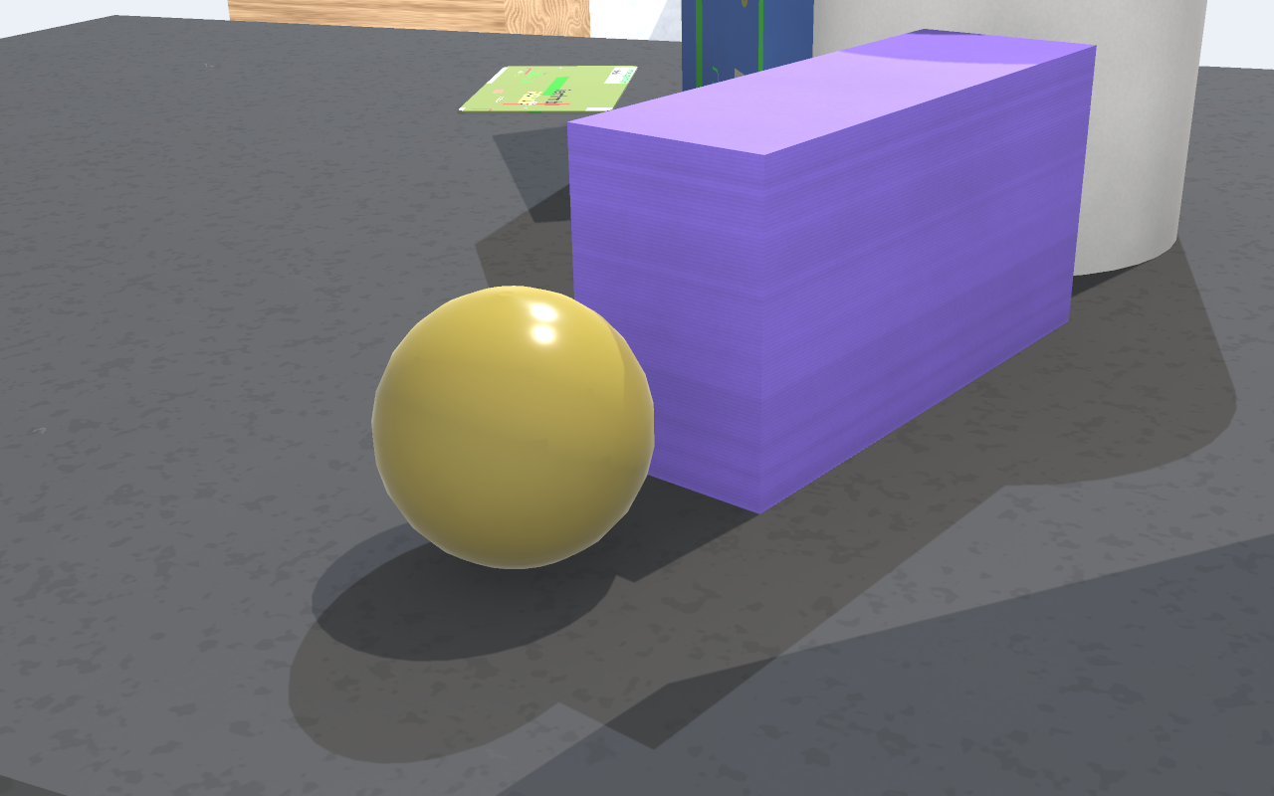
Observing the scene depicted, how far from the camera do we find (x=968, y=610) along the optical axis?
0.19 meters

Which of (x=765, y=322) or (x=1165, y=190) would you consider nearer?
(x=765, y=322)

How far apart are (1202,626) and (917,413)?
0.242 ft

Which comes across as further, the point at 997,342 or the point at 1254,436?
the point at 997,342

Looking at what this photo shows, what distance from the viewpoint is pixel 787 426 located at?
0.22 meters

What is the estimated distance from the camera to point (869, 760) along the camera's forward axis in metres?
0.16

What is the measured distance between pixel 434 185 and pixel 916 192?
20.5cm

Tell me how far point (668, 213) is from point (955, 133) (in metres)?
0.06

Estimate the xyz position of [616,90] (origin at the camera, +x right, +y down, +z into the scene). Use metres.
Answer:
(-0.007, -0.113, 0.526)

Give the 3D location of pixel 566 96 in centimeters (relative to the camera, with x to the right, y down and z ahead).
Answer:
(-2.5, -10.9, 51.8)

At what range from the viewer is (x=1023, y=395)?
0.26 m

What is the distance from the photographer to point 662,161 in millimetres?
211

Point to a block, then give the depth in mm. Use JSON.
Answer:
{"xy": [830, 244], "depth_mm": 217}

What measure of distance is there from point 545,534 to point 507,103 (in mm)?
341

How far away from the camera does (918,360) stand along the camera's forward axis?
248 millimetres

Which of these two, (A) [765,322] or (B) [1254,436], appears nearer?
(A) [765,322]

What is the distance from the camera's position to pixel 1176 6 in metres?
0.31

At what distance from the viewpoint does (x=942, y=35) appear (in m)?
0.29

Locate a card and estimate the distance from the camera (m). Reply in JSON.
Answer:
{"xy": [551, 90], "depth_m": 0.529}
